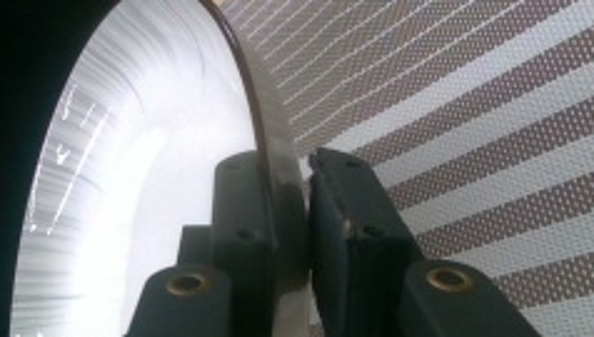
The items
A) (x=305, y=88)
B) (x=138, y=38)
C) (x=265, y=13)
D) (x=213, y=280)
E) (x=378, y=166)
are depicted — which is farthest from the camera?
(x=265, y=13)

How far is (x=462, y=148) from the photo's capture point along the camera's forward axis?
208 millimetres

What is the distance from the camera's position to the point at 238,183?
0.309 feet

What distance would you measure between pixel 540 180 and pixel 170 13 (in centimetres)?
13.2

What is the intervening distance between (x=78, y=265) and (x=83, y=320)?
22 millimetres

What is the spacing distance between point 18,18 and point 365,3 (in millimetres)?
1224

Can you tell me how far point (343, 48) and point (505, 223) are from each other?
0.121 m

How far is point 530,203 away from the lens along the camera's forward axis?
0.185 metres

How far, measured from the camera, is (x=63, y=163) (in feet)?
0.721

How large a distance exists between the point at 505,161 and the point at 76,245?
6.54 inches

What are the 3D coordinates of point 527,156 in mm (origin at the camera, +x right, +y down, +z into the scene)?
(76, -4, 190)

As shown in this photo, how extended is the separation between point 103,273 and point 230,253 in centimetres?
15.1

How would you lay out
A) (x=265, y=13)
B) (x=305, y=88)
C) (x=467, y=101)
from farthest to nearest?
(x=265, y=13)
(x=305, y=88)
(x=467, y=101)

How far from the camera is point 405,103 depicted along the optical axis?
0.233 m

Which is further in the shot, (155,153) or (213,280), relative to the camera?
(155,153)

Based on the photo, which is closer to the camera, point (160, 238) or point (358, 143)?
point (160, 238)

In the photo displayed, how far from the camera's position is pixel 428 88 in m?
0.226

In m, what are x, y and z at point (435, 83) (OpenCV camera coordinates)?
(0.055, -0.034, 0.224)

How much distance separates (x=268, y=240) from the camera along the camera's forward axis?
0.258 ft

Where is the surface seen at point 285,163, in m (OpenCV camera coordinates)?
(-0.002, -0.001, 0.107)

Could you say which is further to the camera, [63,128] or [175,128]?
[63,128]

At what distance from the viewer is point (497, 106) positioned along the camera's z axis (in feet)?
0.662

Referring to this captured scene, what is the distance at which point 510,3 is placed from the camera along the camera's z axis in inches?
8.17
